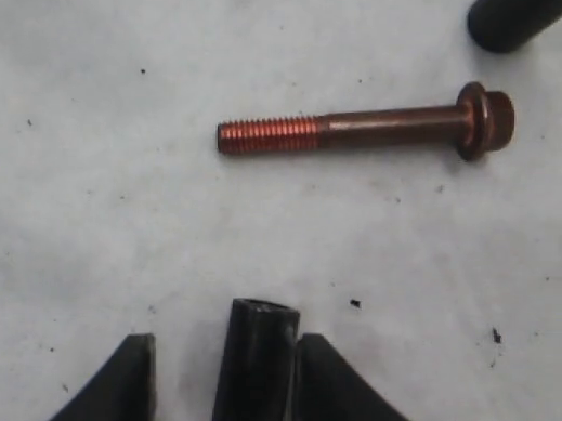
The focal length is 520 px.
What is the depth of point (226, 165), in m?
0.14
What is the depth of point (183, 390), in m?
0.14
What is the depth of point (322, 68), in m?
0.14
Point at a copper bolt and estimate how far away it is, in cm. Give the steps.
Location: (367, 127)
Edge pixels: (266, 154), (514, 114)
Size in the image = √((514 − 266)² + (154 − 114)²) = 251 px
True size ≈ 6.0 cm
Distance = focal length × true size ÷ size in the image = 520 × 6.0 ÷ 251 = 12.4 cm
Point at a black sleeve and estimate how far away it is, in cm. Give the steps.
Location: (256, 375)
Edge pixels: (219, 369), (289, 381)
Size in the image = √((289 − 219)² + (381 − 369)²) = 71 px
True size ≈ 1.7 cm
Distance = focal length × true size ÷ size in the image = 520 × 1.7 ÷ 71 = 12.5 cm
